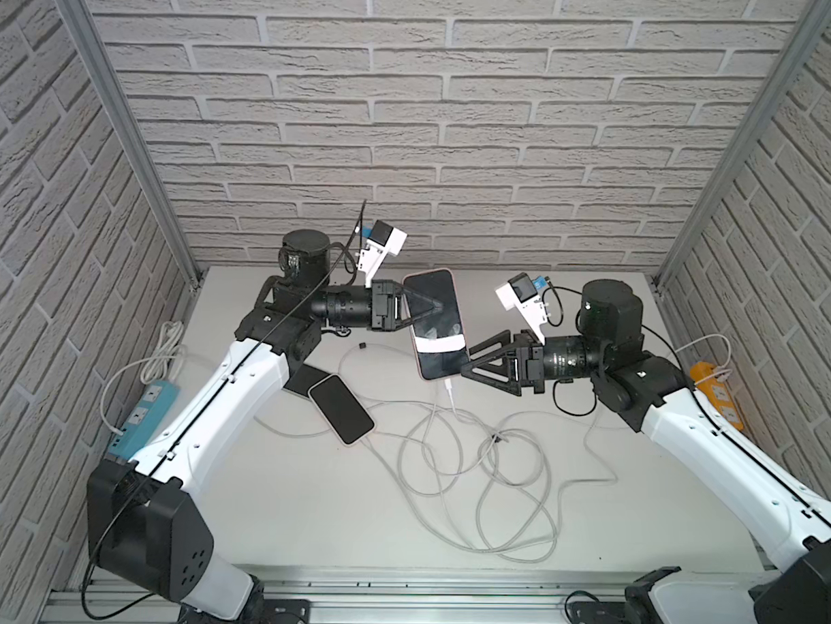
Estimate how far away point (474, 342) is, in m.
0.689
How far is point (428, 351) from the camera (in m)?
0.667
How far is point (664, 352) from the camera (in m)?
1.089
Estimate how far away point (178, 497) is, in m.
0.416
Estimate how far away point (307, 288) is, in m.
0.597
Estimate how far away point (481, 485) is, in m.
0.902
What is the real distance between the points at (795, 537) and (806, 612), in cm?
6.1
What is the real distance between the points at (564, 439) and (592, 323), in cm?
43.2
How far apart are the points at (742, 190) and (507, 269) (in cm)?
50.9
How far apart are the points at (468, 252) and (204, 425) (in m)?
0.853
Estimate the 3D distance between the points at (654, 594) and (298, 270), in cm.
61.1
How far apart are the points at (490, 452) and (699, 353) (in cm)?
58.0
